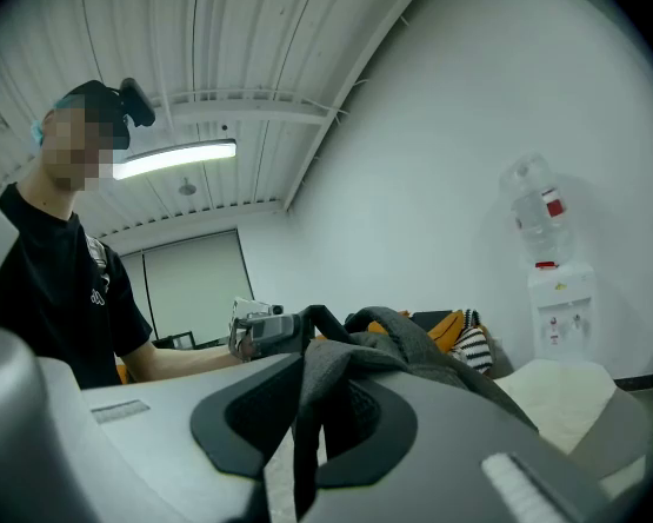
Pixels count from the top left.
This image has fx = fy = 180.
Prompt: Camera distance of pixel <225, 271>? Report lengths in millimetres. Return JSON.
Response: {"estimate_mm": 2645}

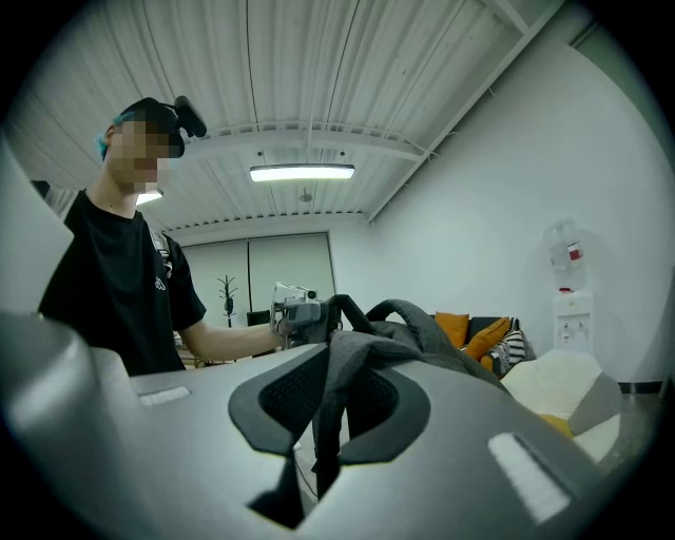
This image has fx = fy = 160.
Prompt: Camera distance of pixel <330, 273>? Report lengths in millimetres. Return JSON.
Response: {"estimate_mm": 3266}

